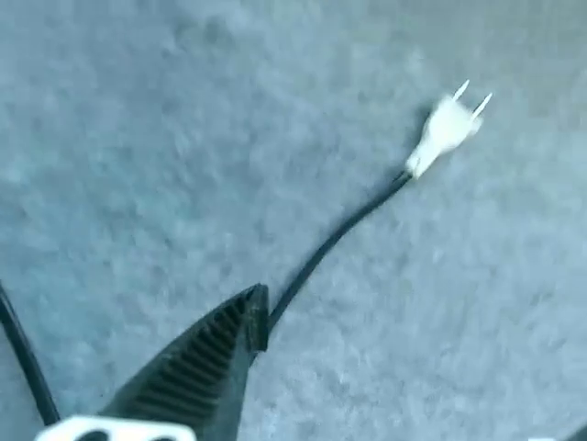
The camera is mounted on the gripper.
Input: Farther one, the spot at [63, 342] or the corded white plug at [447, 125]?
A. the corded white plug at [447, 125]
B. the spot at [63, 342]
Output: A
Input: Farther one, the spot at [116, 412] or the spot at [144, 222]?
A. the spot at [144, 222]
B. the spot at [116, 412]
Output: A
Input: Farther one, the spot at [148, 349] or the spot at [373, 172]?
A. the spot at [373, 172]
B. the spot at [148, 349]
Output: A
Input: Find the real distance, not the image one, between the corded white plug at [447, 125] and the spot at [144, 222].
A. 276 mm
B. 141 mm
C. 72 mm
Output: B
